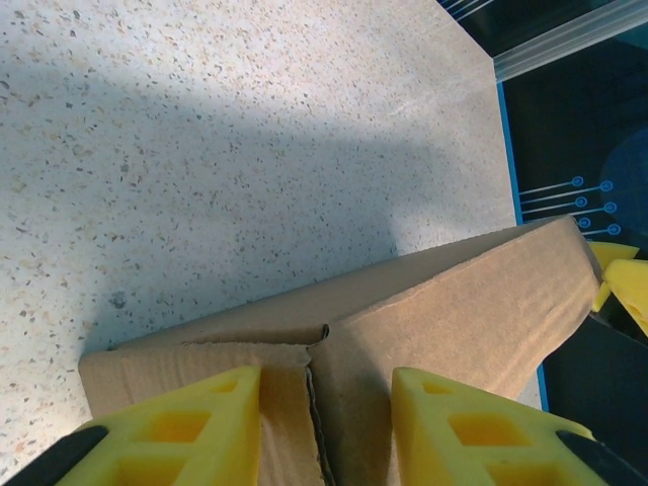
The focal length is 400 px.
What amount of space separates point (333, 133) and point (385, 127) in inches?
3.50

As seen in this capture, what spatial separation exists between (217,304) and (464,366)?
0.161 meters

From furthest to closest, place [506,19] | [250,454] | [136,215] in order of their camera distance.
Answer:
[506,19]
[136,215]
[250,454]

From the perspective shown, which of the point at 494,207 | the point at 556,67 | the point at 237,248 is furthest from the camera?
the point at 556,67

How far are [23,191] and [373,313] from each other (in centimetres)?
17.6

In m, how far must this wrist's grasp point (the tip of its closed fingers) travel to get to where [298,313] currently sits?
0.032

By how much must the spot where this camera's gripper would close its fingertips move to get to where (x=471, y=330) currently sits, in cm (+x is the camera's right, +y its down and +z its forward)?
(4.9, -0.4, 4.1)

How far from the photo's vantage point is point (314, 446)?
0.262ft

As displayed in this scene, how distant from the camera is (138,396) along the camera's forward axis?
0.142 metres

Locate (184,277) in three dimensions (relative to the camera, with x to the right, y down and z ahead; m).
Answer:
(-0.081, 0.021, 0.230)

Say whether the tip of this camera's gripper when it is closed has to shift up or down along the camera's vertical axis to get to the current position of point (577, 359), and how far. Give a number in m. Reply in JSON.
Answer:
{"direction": "down", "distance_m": 0.164}

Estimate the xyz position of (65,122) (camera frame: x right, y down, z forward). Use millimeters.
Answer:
(-130, -61, 197)

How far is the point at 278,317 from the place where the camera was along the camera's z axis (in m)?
0.120

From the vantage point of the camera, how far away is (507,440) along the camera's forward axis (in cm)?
6.5

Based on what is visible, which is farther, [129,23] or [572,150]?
[572,150]

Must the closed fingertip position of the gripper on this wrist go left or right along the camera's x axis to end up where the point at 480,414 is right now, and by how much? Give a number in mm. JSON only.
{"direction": "right", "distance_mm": 26}

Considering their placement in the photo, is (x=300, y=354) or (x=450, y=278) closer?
(x=300, y=354)

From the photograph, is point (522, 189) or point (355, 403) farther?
point (522, 189)

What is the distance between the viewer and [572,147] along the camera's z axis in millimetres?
688

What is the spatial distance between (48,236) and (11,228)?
0.046 ft

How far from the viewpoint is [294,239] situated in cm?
29.7

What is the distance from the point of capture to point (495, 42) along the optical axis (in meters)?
0.712

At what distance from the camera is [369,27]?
1.388 feet

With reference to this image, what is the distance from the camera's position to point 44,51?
0.194 metres

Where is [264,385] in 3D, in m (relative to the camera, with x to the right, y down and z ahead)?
(-0.013, 0.032, 0.087)

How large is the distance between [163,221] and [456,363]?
0.578 ft

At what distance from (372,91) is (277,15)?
0.127 m
